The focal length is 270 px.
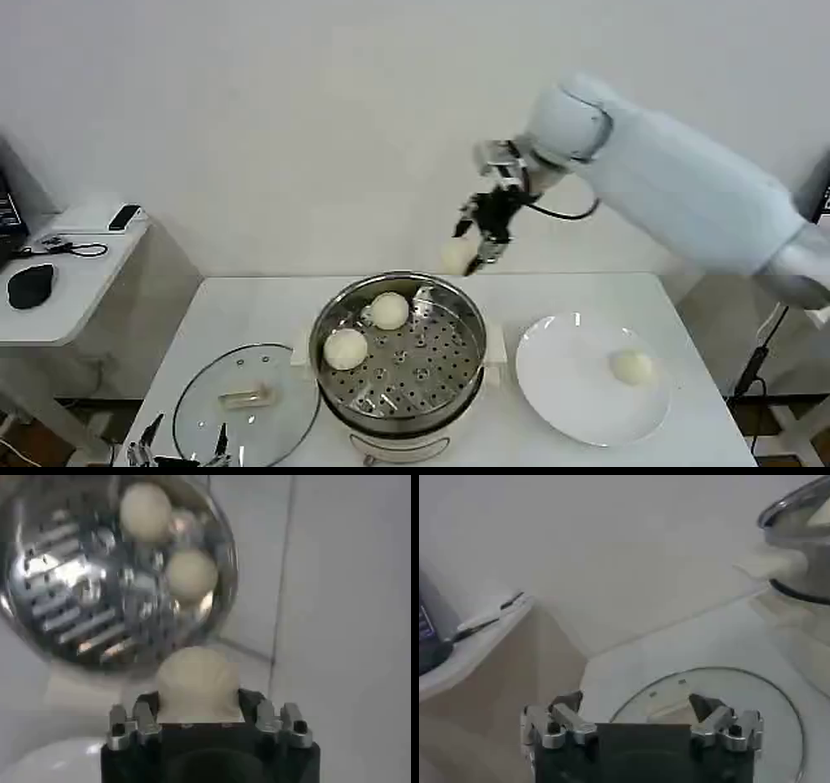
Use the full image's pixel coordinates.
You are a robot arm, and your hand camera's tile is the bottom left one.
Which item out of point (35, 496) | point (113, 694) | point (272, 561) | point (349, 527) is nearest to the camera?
point (113, 694)

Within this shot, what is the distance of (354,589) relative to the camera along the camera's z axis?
0.451m

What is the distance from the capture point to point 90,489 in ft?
1.242

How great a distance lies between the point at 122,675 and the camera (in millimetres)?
299

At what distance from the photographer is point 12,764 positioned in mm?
380

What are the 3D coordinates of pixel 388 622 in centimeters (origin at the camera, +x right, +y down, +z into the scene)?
(24.5, -0.9, 38.0)

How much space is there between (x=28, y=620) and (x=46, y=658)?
0.289ft

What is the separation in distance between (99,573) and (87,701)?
0.175 meters

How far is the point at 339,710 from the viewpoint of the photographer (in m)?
0.413

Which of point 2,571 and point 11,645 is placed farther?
point 11,645

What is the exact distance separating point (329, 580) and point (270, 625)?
0.506 ft

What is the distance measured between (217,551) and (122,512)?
14.2cm

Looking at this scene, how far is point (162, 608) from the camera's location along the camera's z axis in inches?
15.21

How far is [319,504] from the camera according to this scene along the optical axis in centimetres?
59.8

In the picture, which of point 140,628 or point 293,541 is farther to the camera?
point 293,541

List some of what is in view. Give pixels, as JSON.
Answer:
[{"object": "bun", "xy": [198, 682]}]

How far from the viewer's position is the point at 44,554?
1.133ft

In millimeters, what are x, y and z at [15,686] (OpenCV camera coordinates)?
(-313, 94, 424)
